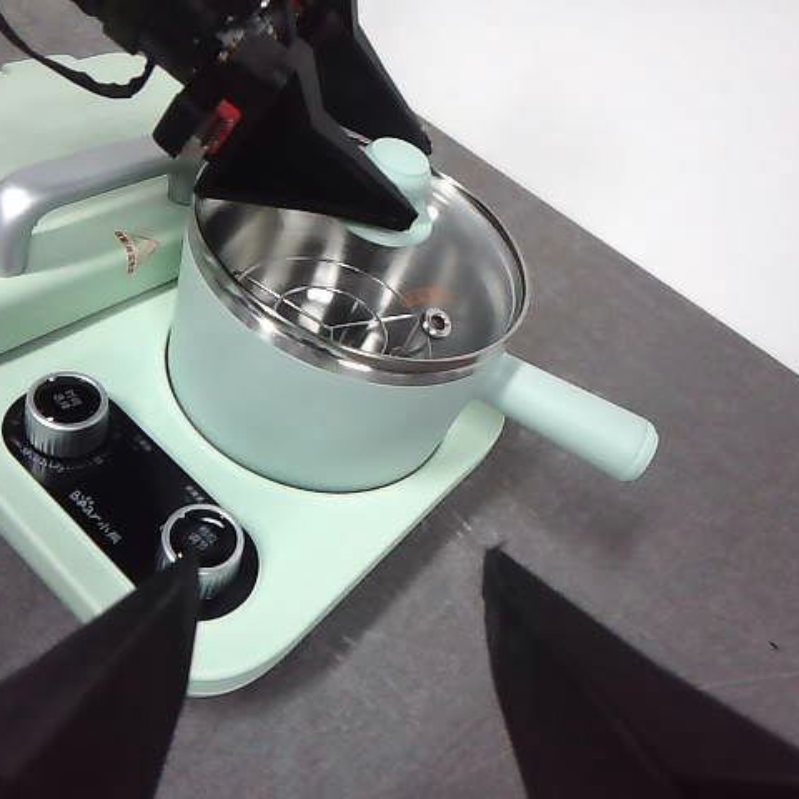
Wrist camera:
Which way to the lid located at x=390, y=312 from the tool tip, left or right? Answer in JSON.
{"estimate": "right"}
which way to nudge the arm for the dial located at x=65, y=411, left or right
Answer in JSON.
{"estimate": "left"}
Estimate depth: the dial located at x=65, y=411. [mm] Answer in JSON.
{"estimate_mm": 316}
